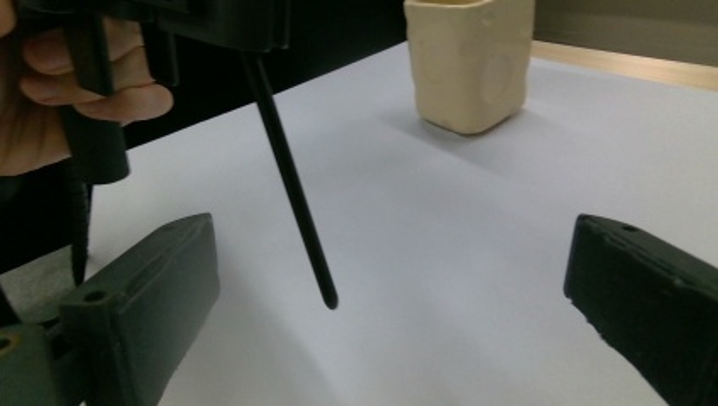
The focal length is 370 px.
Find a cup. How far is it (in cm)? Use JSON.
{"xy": [469, 36], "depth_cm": 26.6}
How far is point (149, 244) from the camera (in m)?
0.066
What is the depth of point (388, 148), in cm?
33.9
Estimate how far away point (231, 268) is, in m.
0.256
